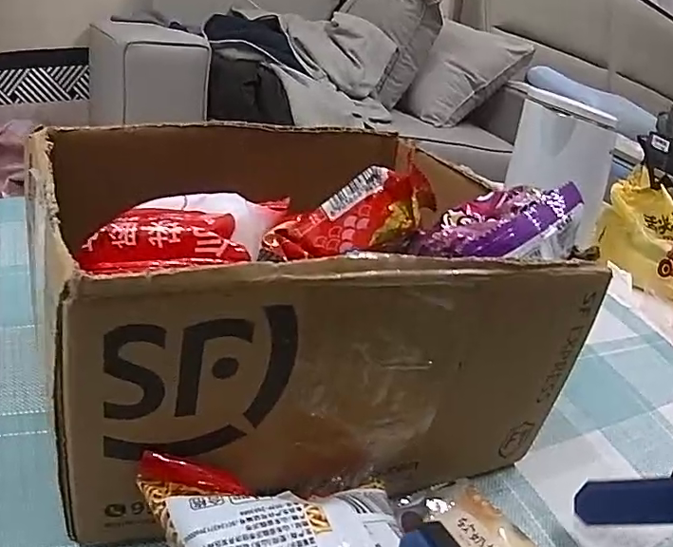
Operator: From the camera, how far is the point at x=509, y=235? In inches, please. A rough figure will do.
Robot: 10in
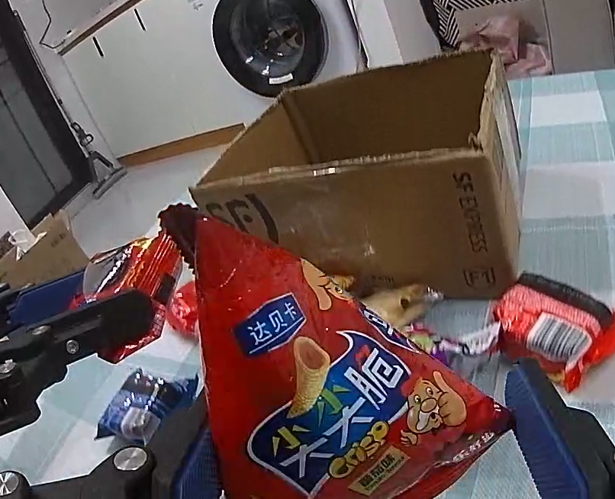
Operator: From the camera, how far is the point at x=331, y=481? In inches, please. A rough figure will do.
Robot: 4in
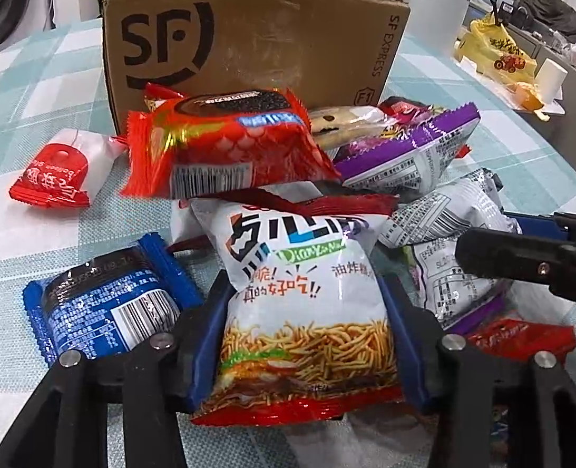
Operator: From the camera, how far is the point at x=276, y=387? In inches, please. A rough figure will do.
Robot: 4in
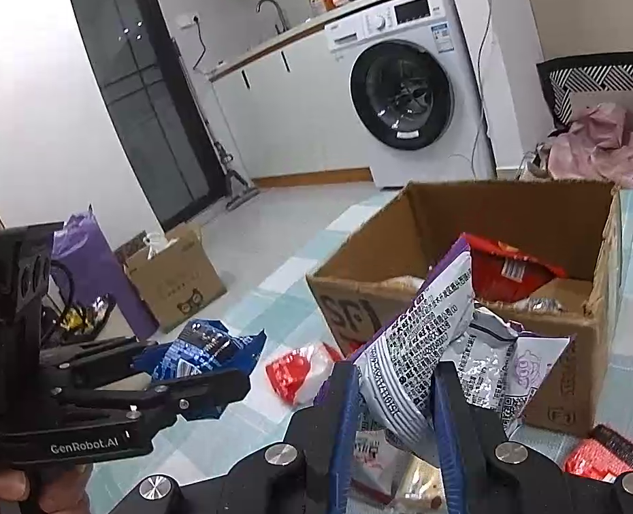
Operator: From the camera, how far is the point at x=145, y=320? In inches, please. A rough figure will do.
Robot: 66in
